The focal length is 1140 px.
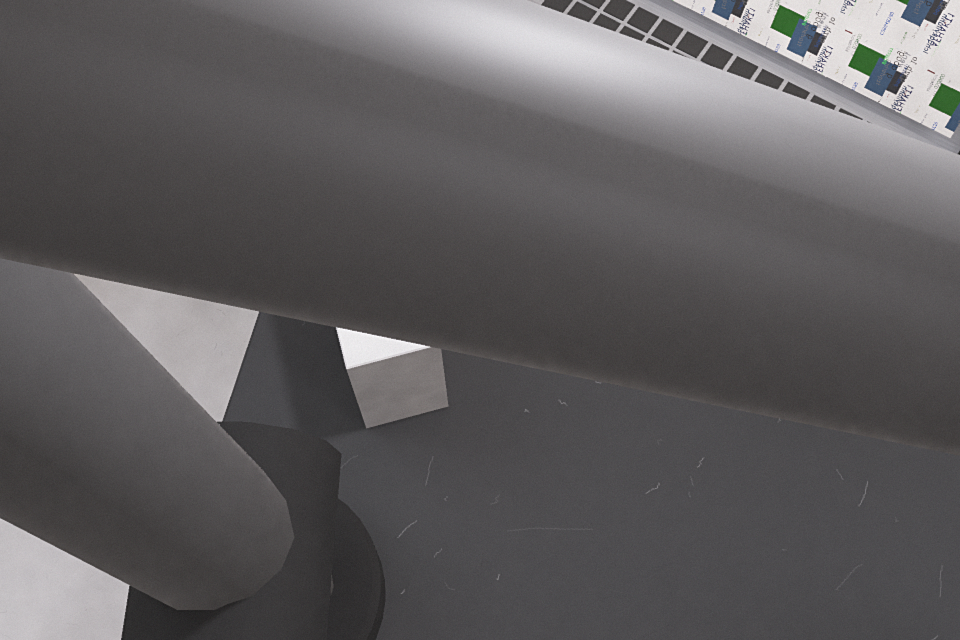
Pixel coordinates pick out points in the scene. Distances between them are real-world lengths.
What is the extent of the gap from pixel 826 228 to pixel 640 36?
57.9 centimetres

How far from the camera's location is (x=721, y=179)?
0.209 metres

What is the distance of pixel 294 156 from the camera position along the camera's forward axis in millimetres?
178

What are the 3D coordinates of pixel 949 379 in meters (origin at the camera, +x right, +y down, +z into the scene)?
(0.100, 0.013, 0.243)

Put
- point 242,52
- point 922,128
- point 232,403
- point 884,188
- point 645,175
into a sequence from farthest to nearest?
1. point 922,128
2. point 232,403
3. point 884,188
4. point 645,175
5. point 242,52

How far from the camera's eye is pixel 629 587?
63.3 cm

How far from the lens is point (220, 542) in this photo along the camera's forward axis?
42.7 cm

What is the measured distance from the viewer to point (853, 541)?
0.641 metres

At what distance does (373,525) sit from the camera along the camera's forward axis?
65.0 centimetres

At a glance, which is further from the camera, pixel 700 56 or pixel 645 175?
pixel 700 56

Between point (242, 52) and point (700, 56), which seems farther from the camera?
point (700, 56)

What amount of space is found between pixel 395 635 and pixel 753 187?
0.467m

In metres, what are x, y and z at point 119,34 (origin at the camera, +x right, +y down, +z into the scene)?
(-0.052, -0.041, 0.165)

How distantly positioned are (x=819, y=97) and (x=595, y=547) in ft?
1.092

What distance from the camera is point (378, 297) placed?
0.199 metres

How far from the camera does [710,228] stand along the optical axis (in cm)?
20.9

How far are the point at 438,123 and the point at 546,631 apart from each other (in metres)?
0.484

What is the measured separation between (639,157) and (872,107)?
1.954ft

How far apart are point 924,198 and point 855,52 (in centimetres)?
53.0

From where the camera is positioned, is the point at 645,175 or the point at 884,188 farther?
the point at 884,188

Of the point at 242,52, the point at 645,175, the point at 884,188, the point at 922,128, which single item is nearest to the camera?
the point at 242,52

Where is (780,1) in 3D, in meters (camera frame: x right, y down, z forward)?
(0.192, -0.203, 0.729)

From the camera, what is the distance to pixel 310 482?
0.518 meters
